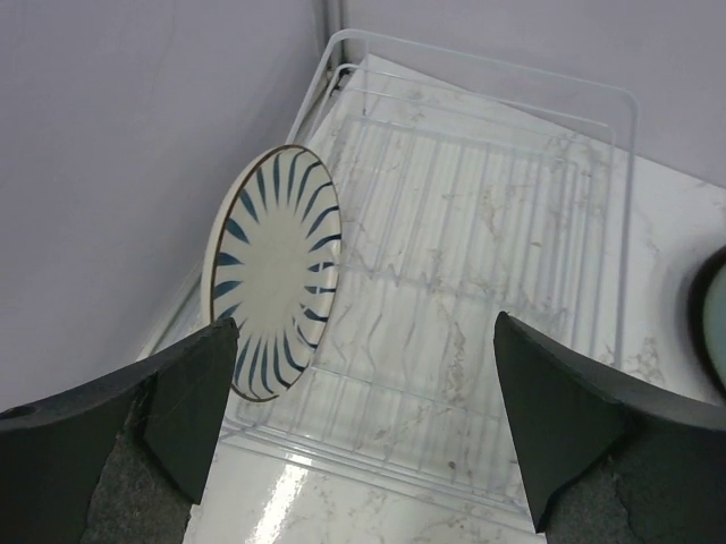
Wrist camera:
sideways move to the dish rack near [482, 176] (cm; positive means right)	13.5
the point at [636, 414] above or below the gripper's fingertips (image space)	below
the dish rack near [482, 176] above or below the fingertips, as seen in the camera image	above
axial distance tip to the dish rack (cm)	34.0
